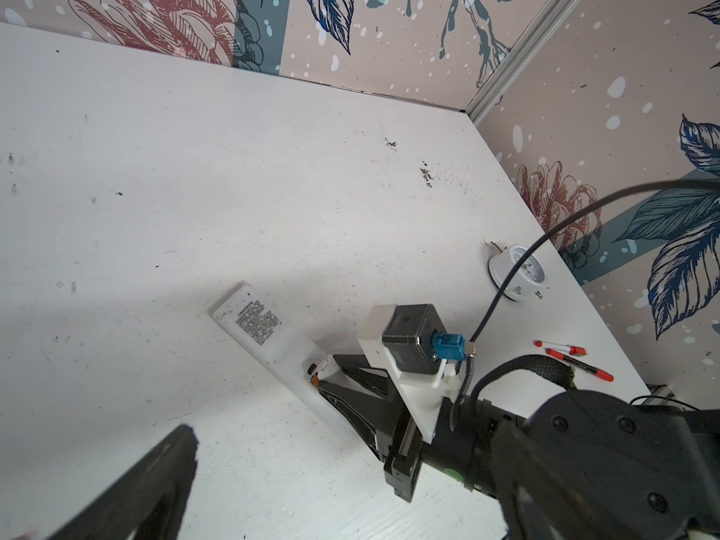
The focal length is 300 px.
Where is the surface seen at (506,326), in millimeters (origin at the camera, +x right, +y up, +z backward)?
(233, -84, -504)

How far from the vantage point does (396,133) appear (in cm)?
63.4

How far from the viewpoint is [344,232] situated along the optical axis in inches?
17.37

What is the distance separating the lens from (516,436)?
8.7 cm

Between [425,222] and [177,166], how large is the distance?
383 millimetres

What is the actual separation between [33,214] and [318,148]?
1.191ft

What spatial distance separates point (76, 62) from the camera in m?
0.37

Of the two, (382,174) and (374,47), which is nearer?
(382,174)

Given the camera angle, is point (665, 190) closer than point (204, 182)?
No

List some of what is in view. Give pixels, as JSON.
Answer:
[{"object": "batteries", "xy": [312, 371]}]

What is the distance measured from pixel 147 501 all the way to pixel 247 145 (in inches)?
17.44

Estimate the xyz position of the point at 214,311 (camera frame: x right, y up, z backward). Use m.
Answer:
(-0.153, -0.040, -0.310)

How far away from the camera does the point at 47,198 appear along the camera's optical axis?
28.4 cm

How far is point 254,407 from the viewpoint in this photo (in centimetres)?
28.7

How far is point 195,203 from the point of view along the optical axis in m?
0.35

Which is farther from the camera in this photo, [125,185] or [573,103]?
[573,103]

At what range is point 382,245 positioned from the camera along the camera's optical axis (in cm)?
46.2

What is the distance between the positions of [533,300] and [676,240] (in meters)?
0.28
